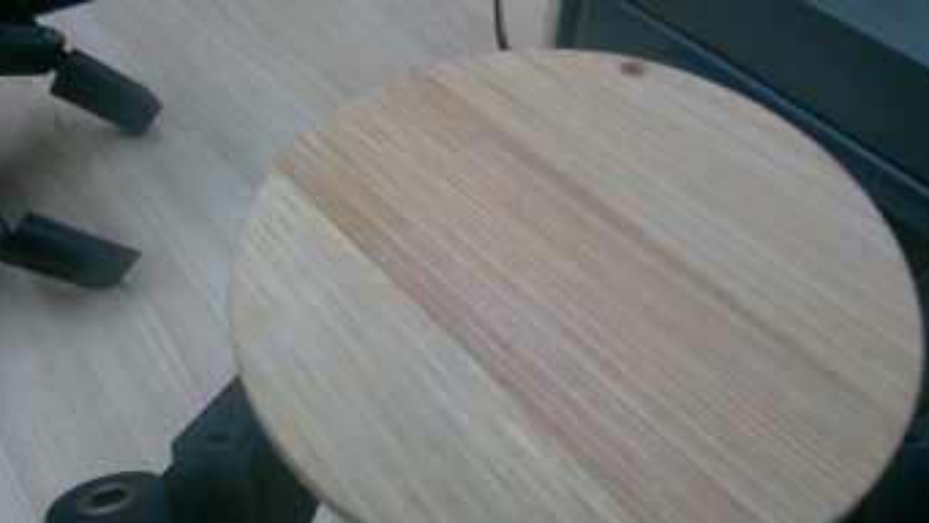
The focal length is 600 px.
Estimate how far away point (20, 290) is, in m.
0.216
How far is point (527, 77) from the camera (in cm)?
8.5
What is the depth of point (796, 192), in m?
0.073
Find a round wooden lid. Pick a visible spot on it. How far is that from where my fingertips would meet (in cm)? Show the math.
Where the fingertips would meet: at (525, 362), depth ≈ 11.2 cm
Round wooden lid: at (578, 317), depth ≈ 6.3 cm
Ahead = object depth - fingertip depth = 6.3 - 11.2 = -4.9 cm
Right of the fingertips ≈ 0.2 cm
Down from the fingertips ≈ -0.8 cm
Total distance = sqrt(ahead^2 + right^2 + down^2) = sqrt((-4.9)^2 + 0.2^2 + (-0.8)^2) = 5.0 cm
